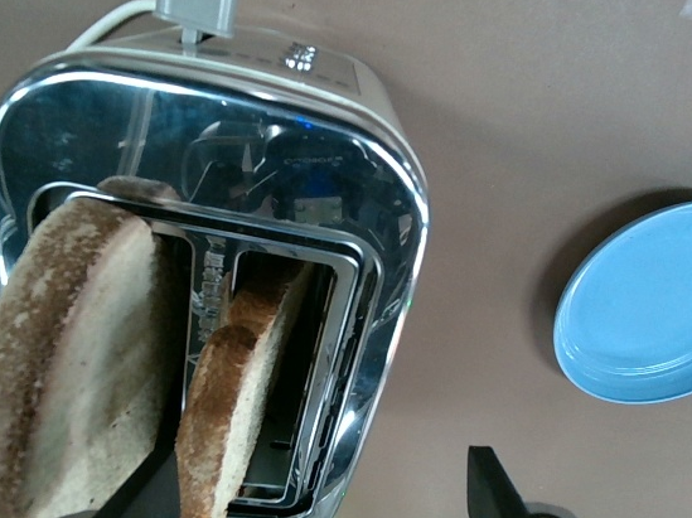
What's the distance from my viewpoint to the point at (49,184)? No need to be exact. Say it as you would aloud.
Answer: Sixteen centimetres.
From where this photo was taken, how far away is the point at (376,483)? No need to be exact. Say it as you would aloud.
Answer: Fifty-one centimetres.
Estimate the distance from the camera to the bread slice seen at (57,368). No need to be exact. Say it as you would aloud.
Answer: Twelve centimetres.
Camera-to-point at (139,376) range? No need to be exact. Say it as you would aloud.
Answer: Eighteen centimetres.
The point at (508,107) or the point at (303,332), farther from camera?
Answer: The point at (508,107).
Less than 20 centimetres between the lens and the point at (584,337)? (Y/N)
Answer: N.
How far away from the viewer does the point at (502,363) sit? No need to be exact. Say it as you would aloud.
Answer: Forty-four centimetres.
